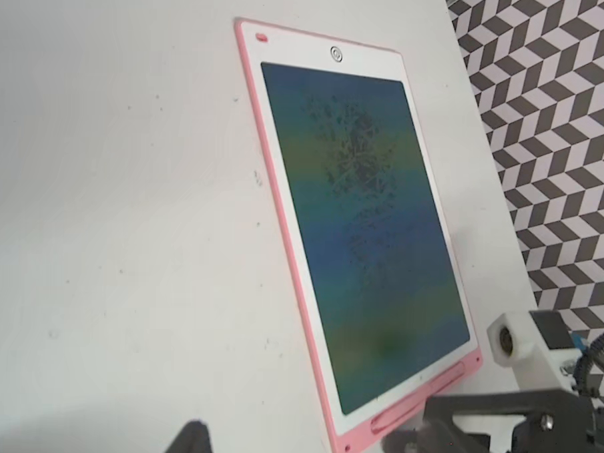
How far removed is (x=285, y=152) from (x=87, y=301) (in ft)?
0.531

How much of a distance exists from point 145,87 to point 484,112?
0.497 meters

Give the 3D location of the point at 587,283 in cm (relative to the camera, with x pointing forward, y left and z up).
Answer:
(58.3, -34.9, -6.2)

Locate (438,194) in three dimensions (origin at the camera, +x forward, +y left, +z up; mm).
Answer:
(452, -134, 31)

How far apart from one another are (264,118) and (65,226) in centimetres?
15.0

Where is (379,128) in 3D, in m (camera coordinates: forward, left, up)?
(0.401, -0.069, 0.083)

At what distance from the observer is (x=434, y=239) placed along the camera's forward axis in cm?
42.5

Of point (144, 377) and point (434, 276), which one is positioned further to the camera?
point (434, 276)

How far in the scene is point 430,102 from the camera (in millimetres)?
483

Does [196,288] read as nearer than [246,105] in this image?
Yes

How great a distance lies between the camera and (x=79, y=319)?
210mm

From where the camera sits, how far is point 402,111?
43.5cm

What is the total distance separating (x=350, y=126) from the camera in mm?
373

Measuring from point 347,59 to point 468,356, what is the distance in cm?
27.2

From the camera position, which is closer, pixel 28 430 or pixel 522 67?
pixel 28 430

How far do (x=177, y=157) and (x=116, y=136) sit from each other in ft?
0.122

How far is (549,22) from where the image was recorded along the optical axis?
1.747 feet

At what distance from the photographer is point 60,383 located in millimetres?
199

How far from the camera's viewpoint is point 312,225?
0.319 metres

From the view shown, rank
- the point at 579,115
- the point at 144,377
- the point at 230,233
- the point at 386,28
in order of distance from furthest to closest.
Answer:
1. the point at 579,115
2. the point at 386,28
3. the point at 230,233
4. the point at 144,377

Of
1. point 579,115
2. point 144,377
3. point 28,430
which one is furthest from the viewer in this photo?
point 579,115

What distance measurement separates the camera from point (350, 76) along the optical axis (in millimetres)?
390

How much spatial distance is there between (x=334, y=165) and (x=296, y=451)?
18.6 centimetres
